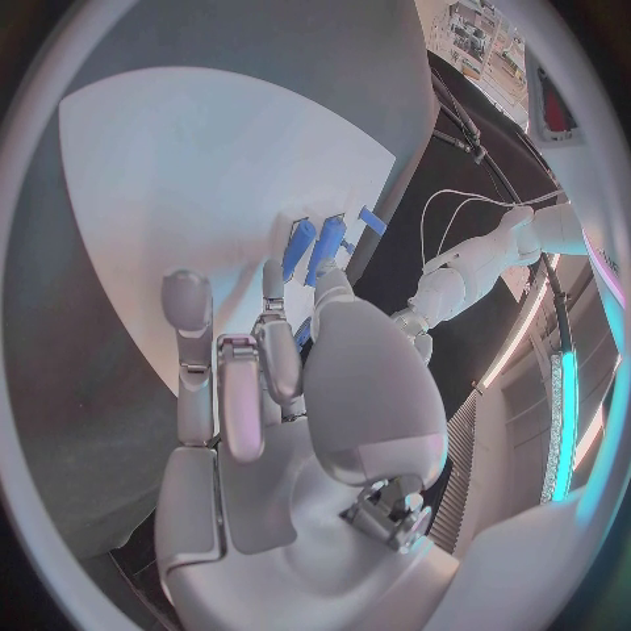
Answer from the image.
Input: The spot at pixel (200, 222) — depth?
Output: 7.3 centimeters.
Input: The spot at pixel (230, 172) — depth?
Output: 7.1 centimeters.
Input: The spot at pixel (427, 289) — depth?
Output: 32.0 centimeters.
Input: The spot at pixel (359, 154) — depth?
Output: 15.4 centimeters.
Input: The spot at pixel (283, 118) — depth?
Output: 7.2 centimeters.
Input: The spot at pixel (448, 408) — depth?
Output: 91.0 centimeters.
Input: Give me the range from the camera to the spot at pixel (245, 325).
Output: 16.5 centimeters.
Input: What is the true 3D distance from the spot at pixel (245, 325) to the spot at pixel (200, 222)?
Output: 10.3 centimeters.
